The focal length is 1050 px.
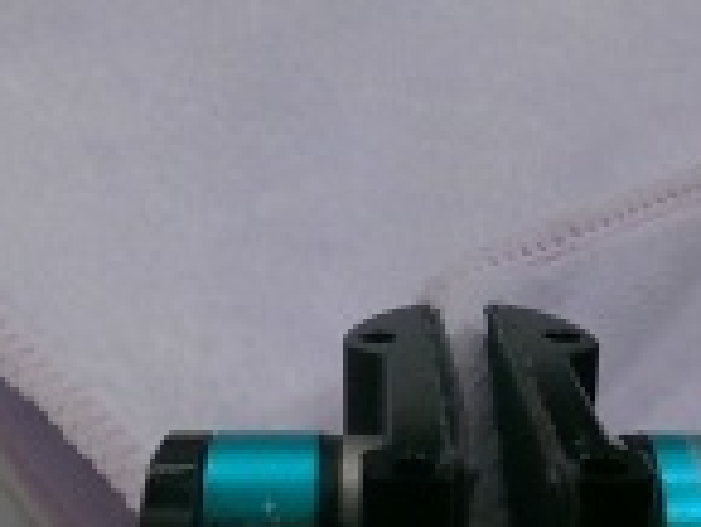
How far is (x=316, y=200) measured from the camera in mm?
178

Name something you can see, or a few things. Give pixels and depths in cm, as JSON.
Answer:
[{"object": "towel", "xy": [302, 84], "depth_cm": 19.9}]

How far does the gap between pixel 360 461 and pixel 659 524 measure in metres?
0.024

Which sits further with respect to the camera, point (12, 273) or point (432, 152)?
point (432, 152)

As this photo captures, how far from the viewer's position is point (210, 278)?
158 millimetres

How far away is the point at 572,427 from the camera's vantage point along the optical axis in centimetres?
8.4

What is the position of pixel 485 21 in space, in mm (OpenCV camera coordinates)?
(29, -51, 227)

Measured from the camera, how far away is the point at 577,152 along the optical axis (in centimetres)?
20.2

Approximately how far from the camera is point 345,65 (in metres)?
0.206

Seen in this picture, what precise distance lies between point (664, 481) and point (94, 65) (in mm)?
139

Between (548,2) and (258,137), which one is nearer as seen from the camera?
(258,137)

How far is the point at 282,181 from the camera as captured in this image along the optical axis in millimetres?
180

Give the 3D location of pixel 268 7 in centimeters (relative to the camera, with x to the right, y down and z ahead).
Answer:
(-1.6, -5.0, 21.3)

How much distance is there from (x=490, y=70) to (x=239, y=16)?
0.051m

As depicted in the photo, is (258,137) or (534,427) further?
(258,137)

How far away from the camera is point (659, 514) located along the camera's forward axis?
7.9 centimetres

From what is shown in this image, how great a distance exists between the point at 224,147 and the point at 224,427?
0.072m

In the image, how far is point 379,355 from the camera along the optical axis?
9.7 cm
